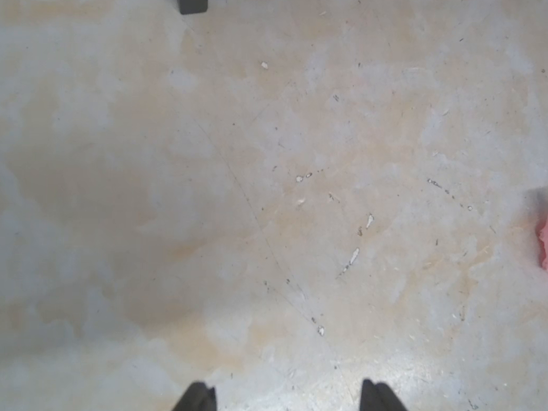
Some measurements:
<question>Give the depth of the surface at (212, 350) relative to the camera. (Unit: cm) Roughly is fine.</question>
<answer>Estimated at 18 cm.</answer>
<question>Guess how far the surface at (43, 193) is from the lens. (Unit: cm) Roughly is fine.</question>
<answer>17 cm from the camera.</answer>
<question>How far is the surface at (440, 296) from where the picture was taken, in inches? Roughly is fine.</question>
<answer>About 8 in.</answer>
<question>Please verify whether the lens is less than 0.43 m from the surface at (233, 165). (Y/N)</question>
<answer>Y.</answer>
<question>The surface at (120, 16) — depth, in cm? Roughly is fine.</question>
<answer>About 18 cm.</answer>
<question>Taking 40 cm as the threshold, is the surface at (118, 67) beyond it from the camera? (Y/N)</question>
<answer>N.</answer>
